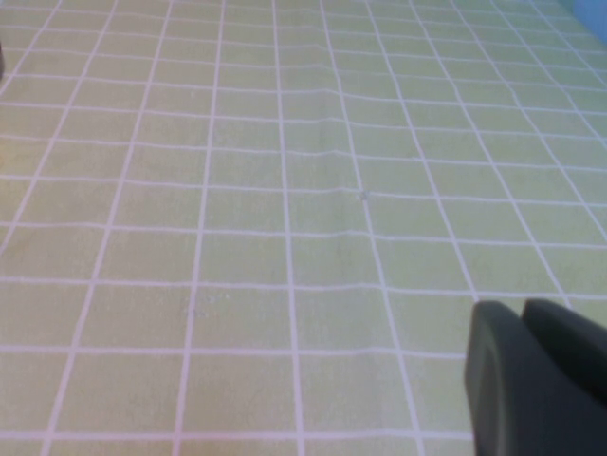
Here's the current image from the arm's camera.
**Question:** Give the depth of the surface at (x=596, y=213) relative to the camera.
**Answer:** From the viewpoint of this photo, the surface at (x=596, y=213) is 433 mm away.

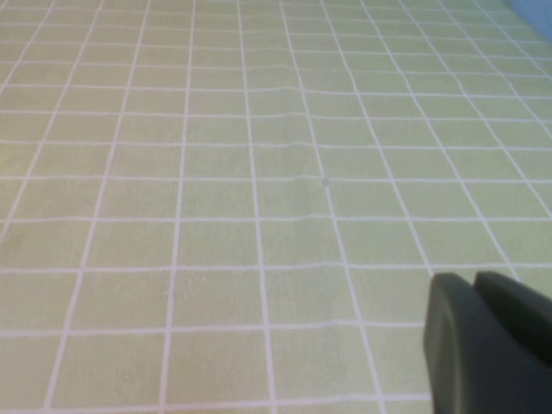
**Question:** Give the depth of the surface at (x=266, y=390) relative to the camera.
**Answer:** From the viewpoint of this photo, the surface at (x=266, y=390) is 270 mm away.

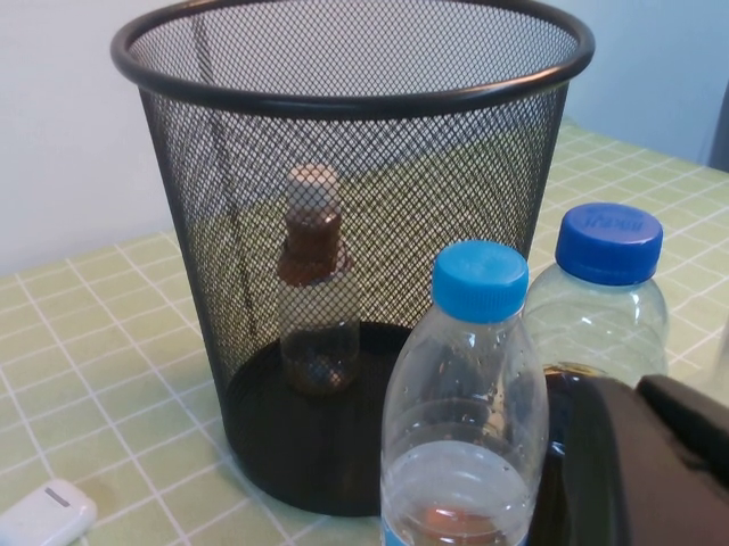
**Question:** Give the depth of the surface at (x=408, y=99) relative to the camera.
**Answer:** From the viewpoint of this photo, the surface at (x=408, y=99) is 252 mm away.

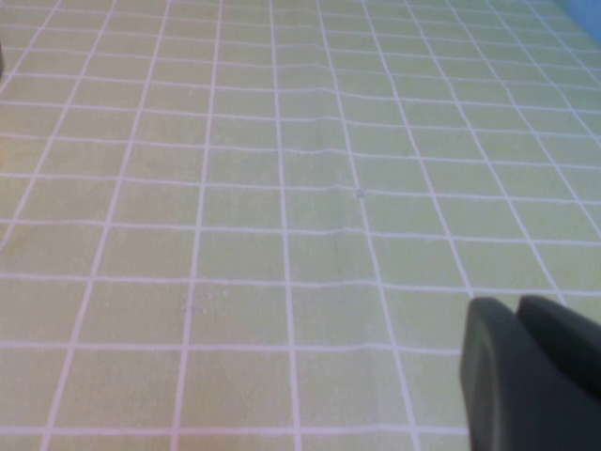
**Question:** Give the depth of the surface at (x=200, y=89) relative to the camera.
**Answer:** From the viewpoint of this photo, the surface at (x=200, y=89) is 501 mm away.

